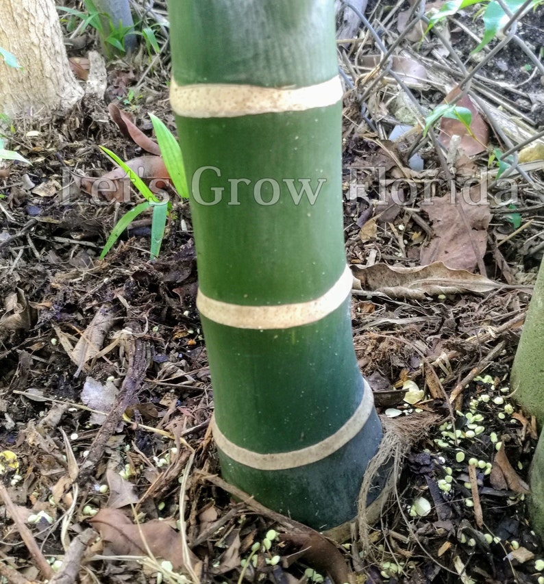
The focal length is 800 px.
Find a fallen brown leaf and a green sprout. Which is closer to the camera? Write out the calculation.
Fallen brown leaf: pixel (139, 537), depth: about 49.2 cm
Green sprout: pixel (146, 194), depth: about 70.2 cm
Comparison: 49.2 < 70.2
Closer: fallen brown leaf
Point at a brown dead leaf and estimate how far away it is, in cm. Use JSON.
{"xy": [420, 281], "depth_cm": 67.3}
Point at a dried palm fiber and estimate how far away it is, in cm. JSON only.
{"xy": [392, 465], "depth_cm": 51.2}
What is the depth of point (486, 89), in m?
0.858
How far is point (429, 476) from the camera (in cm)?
52.0
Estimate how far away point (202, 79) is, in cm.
38.5
